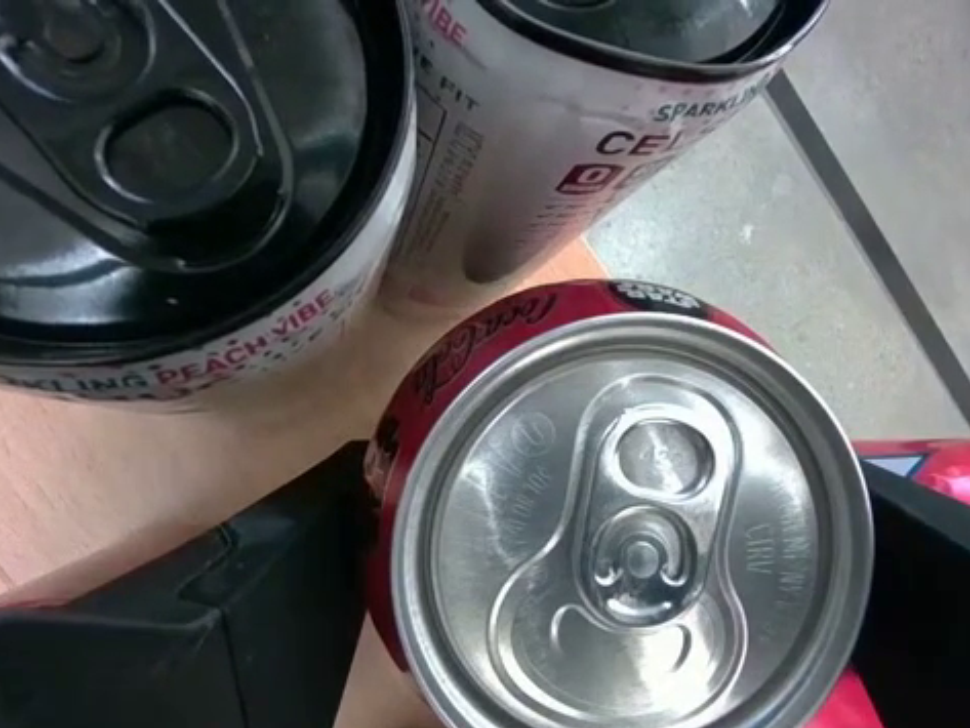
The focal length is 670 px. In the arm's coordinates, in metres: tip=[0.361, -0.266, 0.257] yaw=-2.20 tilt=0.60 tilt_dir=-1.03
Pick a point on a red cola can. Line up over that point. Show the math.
Red cola can: pixel (630, 542)
Spot straight below the gripper: (607, 477)
Gap right in the picture ≈ -0.010 m, after correcting for the viewing angle (in raw pixels, the point is right of the landing spot)
Gap up in the picture ≈ -0.007 m
Picture right, in the arm's axes = (cos(yaw), sin(yaw)) = (cos(-2.20), sin(-2.20)) = (-0.589, -0.808)
Picture up, in the arm's axes = (-sin(yaw), cos(yaw)) = (0.808, -0.589)
Move = gap right × picture right + gap up × picture up = -0.010 × (-0.589, -0.808) + (-0.007) × (0.808, -0.589) = (0.000, 0.012) m
Goal = tip + move = (0.361, -0.266) + (0.000, 0.012) = (0.361, -0.254) m
Distance to move = √(0.000² + 0.012²) = 0.012 m
Lined up to begin with (within 0.02 m)? 0.012 < 0.02, so yes
